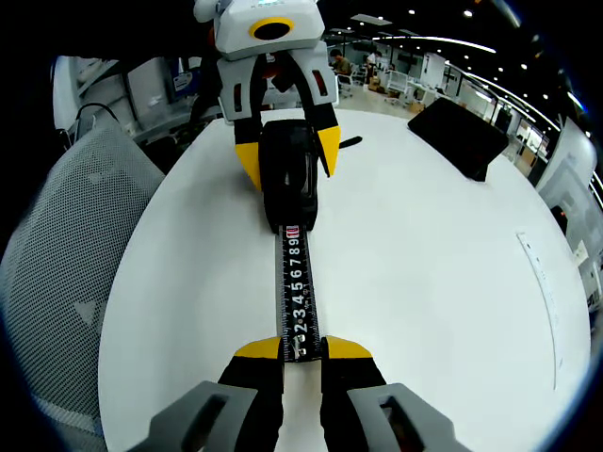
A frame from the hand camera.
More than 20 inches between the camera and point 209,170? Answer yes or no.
no
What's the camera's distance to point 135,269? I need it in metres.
0.155 metres
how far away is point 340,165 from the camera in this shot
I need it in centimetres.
24.7 centimetres
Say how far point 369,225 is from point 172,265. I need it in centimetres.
19.5 centimetres
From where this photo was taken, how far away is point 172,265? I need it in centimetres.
16.1 centimetres
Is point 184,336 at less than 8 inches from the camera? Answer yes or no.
yes
